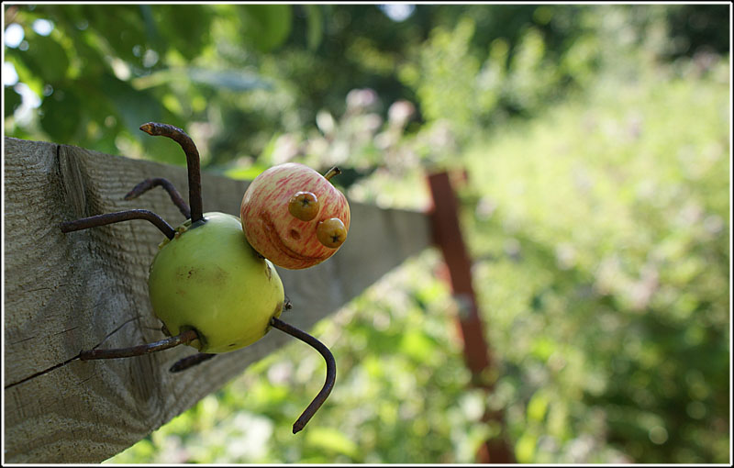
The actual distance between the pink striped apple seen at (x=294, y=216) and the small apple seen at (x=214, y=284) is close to 5.3 cm.
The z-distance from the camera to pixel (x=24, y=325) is 30.0 cm.
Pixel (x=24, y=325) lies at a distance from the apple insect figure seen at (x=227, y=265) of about 8.9 cm.
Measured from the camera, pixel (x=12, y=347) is 29.4 cm away.
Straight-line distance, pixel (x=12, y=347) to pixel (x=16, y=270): 3.3 cm.
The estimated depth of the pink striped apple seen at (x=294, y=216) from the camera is 29.3 cm.
